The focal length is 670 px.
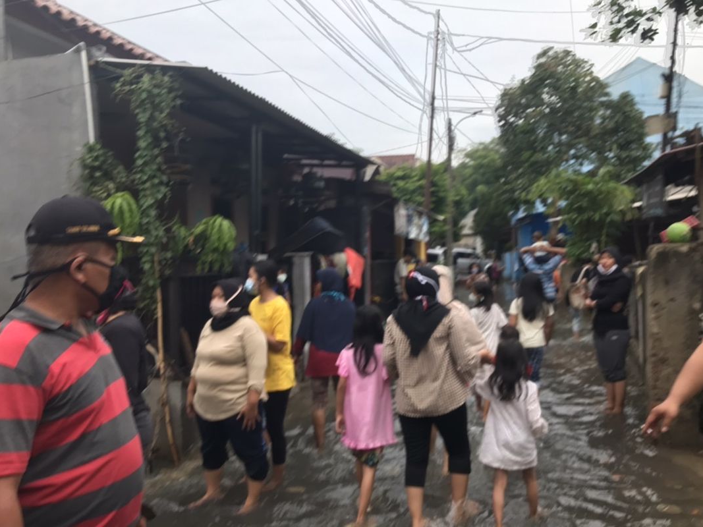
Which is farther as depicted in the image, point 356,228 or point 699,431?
point 356,228

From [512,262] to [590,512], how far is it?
2919 centimetres

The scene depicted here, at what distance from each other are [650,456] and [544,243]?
153 inches

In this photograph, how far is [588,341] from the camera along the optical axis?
1317cm

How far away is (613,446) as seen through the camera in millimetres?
6347

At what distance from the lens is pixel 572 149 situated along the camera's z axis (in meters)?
22.9

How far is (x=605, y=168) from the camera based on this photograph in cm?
1749

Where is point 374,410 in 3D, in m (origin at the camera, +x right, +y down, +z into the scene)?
(0.16, 1.03, 4.76)

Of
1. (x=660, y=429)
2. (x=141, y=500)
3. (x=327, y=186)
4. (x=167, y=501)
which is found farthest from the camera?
(x=327, y=186)

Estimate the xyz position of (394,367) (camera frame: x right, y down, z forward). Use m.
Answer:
(0.29, 0.70, 4.54)

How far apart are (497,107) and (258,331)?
21723 millimetres

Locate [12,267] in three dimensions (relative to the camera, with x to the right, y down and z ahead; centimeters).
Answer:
(-337, 4, 666)

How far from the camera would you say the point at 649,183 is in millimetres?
11673

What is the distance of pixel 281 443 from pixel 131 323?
82.8 inches

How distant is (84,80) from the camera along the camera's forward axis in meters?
6.33

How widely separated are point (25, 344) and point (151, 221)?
453 cm

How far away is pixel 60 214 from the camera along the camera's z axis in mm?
1971

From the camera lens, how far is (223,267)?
715 cm

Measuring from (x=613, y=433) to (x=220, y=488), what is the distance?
389 cm

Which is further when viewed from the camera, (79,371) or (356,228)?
(356,228)

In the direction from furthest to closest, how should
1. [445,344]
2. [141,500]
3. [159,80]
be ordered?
1. [159,80]
2. [445,344]
3. [141,500]

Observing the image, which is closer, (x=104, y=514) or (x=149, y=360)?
(x=104, y=514)

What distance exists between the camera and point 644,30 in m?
13.4
